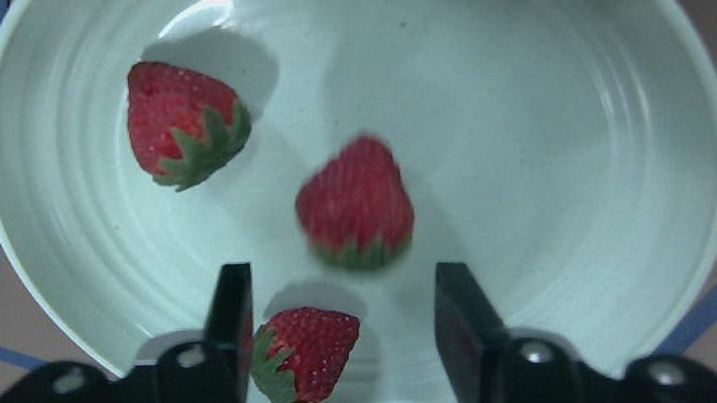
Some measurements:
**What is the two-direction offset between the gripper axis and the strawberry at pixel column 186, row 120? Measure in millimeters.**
Left by 39 mm, up by 43 mm.

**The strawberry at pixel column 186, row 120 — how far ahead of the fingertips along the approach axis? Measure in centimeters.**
About 0.7 cm.

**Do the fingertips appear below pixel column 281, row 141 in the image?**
Yes.

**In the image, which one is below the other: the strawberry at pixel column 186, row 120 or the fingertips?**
The fingertips.

